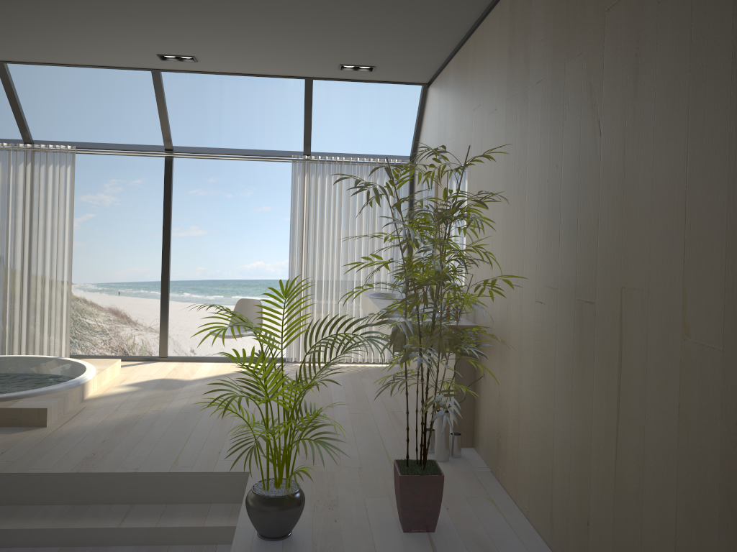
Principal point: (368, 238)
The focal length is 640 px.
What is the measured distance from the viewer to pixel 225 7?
4.08 metres

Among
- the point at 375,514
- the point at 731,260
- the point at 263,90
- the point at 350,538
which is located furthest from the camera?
the point at 263,90

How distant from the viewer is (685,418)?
1.80 meters

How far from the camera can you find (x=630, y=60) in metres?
2.17

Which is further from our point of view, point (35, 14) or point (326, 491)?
point (35, 14)

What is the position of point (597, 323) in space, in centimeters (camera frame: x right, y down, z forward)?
(85, 32, 236)

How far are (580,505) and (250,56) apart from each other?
163 inches

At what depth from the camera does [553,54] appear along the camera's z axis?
2.87 meters

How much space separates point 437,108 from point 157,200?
39.5 ft

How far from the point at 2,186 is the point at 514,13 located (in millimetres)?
5088

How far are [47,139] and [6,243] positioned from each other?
9.70m

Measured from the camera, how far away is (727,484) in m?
1.61

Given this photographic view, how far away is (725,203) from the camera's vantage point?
165 cm

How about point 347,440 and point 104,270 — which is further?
point 104,270

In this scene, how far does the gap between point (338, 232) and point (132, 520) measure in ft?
11.9

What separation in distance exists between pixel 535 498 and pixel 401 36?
3151mm

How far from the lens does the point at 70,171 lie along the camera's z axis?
6.20 meters

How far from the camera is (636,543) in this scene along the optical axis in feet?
6.69

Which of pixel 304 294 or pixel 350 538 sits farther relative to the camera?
pixel 304 294

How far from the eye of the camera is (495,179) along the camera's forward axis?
3711 mm

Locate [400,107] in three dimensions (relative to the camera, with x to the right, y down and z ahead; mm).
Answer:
(832, -3393, 16557)

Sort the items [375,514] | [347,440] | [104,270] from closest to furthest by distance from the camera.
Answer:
1. [375,514]
2. [347,440]
3. [104,270]

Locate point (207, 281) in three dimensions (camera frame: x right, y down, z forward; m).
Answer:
(-4.14, 1.12, 16.40)
